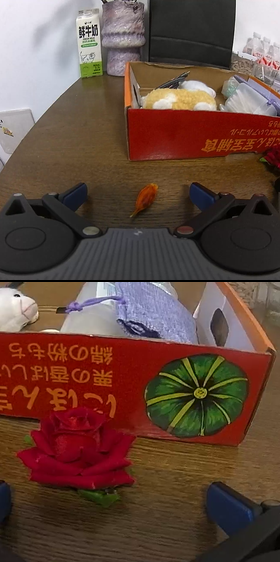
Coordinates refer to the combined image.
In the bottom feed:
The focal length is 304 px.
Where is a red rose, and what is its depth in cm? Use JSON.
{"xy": [78, 450], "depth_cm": 14.4}
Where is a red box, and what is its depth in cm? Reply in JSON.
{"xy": [12, 379], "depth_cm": 17.8}
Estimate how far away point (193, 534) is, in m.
0.14
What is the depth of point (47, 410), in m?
0.19
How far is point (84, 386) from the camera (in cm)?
17.4
